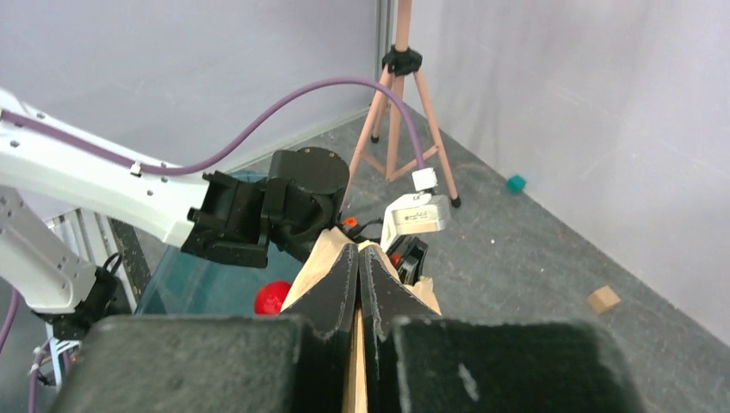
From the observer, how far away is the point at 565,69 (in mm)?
602

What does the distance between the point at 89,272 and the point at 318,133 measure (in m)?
0.56

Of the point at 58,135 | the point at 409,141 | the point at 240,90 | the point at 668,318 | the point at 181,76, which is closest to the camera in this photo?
the point at 58,135

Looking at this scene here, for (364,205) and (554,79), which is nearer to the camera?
(554,79)

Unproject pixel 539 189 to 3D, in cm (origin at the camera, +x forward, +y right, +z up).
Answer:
(75.1, 35.7, 3.7)

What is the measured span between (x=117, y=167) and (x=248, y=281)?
38.2 centimetres

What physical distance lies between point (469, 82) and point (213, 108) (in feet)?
1.79

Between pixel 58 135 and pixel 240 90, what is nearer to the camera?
pixel 58 135

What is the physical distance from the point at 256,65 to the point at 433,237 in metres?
0.51

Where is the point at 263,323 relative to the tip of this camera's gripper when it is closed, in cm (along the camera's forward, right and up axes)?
(-11.6, -0.8, 0.7)

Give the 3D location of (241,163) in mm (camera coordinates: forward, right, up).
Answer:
(916, -300, 111)

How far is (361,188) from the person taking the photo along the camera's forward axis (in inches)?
31.09

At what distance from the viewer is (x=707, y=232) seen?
53.7 centimetres

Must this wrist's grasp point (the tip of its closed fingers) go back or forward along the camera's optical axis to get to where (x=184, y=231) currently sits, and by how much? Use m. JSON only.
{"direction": "forward", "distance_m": 0.177}

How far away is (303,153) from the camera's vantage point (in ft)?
1.06

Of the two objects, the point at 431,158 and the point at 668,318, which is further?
the point at 431,158

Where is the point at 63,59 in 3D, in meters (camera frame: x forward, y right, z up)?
(0.585, -0.477, 0.236)

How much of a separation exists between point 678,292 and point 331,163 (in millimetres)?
643

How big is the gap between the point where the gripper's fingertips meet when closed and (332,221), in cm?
19.0

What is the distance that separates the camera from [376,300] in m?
0.09

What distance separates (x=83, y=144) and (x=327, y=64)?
2.222ft

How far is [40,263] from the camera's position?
41.3cm

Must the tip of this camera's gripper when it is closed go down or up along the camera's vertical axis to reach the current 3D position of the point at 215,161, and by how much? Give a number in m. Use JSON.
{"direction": "up", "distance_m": 0.063}

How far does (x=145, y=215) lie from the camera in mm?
314

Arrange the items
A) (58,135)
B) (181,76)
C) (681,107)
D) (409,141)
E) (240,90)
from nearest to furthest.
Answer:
(58,135) → (681,107) → (181,76) → (240,90) → (409,141)

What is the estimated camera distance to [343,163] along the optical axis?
1.070ft

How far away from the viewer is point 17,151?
26.9cm
